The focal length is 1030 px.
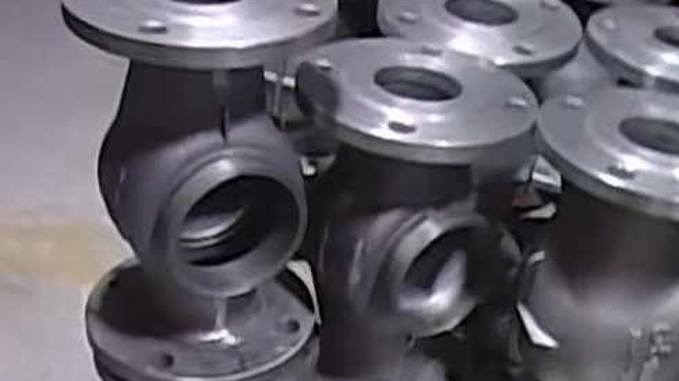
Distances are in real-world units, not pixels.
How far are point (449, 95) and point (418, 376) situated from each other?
10.09 inches

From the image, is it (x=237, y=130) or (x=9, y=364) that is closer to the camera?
(x=237, y=130)

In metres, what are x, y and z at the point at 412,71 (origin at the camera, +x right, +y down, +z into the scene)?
(0.056, -0.091, 0.792)

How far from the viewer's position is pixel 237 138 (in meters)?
0.700

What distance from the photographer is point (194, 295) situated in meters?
0.727

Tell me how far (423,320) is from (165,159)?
0.248 metres

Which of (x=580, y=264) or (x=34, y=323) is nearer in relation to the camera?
(x=580, y=264)

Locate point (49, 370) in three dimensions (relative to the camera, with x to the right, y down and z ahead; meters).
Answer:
(-0.315, 0.195, 1.124)

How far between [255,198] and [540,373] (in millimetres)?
256

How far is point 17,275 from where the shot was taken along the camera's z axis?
4.180 feet

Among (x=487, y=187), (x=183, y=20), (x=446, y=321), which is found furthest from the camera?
(x=487, y=187)

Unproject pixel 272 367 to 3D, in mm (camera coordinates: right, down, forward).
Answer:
(-50, 133, 771)

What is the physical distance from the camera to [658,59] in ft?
3.076

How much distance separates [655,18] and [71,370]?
69.9 centimetres

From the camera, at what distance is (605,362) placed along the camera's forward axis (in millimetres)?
749

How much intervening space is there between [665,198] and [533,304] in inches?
5.19

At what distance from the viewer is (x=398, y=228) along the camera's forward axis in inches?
29.84

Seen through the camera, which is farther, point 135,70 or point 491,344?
point 491,344

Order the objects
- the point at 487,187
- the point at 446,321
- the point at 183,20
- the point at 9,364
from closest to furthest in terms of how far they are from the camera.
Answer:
the point at 183,20
the point at 446,321
the point at 487,187
the point at 9,364

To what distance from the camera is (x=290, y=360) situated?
79.5 centimetres

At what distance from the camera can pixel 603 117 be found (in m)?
0.751

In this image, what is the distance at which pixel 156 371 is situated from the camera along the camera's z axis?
745mm

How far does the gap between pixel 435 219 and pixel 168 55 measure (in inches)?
9.50
